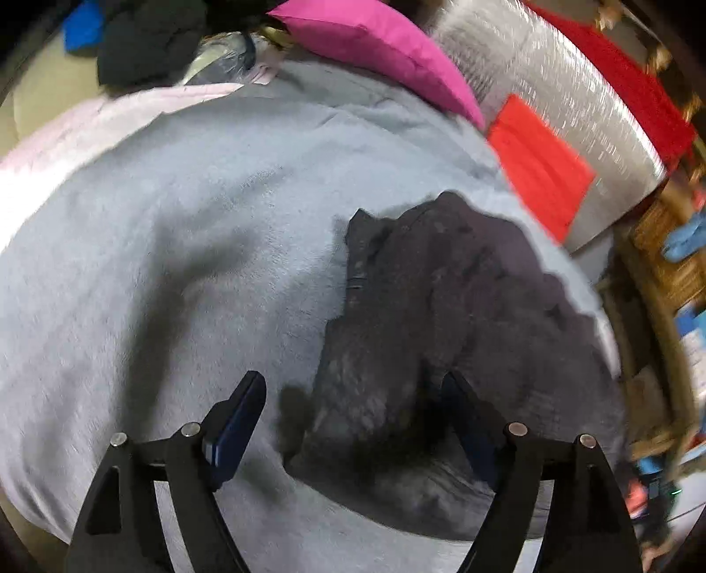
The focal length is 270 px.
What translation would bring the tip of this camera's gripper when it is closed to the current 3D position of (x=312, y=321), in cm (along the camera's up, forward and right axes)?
(2.4, 2.7, -2.2)

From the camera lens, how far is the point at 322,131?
28.5 cm

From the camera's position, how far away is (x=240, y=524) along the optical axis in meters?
0.087

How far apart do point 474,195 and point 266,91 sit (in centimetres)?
38.1

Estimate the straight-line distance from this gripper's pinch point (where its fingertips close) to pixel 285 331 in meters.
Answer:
0.044

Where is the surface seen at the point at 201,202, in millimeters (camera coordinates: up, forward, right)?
(68, 153, -100)

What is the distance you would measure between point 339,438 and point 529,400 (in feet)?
0.366

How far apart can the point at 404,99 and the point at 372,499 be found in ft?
1.710

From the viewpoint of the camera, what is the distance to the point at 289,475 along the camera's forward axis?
0.108 metres

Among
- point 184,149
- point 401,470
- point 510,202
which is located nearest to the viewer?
point 401,470

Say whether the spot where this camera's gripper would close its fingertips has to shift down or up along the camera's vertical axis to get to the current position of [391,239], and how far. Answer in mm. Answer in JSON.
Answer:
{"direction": "up", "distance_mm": 76}

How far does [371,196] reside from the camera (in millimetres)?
249

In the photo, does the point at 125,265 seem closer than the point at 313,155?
Yes

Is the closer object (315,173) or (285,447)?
(285,447)

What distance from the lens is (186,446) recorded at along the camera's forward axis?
5.8 cm

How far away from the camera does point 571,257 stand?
2.768 feet

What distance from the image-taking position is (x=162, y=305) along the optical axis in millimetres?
116

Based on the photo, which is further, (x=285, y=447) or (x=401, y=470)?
(x=285, y=447)

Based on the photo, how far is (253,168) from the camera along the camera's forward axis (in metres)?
0.196

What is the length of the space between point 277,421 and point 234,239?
0.111 m

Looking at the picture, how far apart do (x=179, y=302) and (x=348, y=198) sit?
0.169 meters

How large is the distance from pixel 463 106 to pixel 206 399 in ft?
1.689

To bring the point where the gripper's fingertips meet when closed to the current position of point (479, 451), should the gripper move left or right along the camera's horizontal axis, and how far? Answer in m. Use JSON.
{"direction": "right", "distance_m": 0.040}

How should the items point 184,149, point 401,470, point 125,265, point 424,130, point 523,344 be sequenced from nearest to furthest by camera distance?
point 401,470 < point 125,265 < point 523,344 < point 184,149 < point 424,130

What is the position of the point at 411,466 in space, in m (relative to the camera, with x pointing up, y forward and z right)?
(-0.063, 0.090, 0.023)

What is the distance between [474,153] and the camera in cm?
42.8

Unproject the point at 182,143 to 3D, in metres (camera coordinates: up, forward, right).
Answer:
(0.154, 0.188, -0.162)
